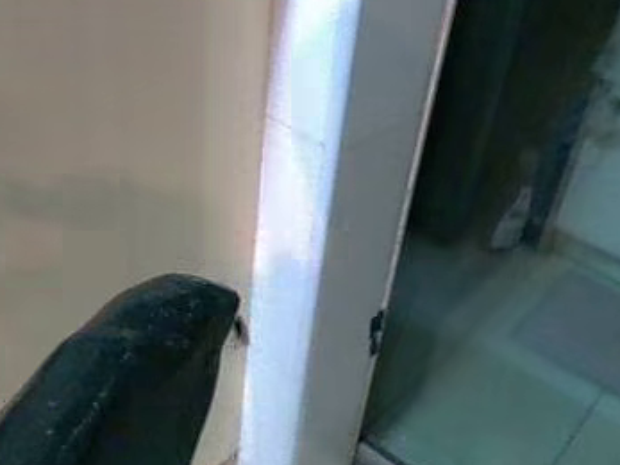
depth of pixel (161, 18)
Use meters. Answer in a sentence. Pixel (161, 18) has a depth from the camera of 0.556 meters.
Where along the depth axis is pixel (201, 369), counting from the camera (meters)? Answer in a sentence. From the viewpoint of this photo, pixel (201, 369) is 0.091 meters away.
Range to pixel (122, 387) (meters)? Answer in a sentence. The camera's distance to pixel (122, 387) comes out to 0.071 meters.
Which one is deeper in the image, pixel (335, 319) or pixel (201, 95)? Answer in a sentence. Of pixel (201, 95) and pixel (335, 319), the one farther from the camera is pixel (335, 319).
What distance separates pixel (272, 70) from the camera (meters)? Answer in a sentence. Pixel (272, 70) lies at roughly 0.679 meters from the camera.
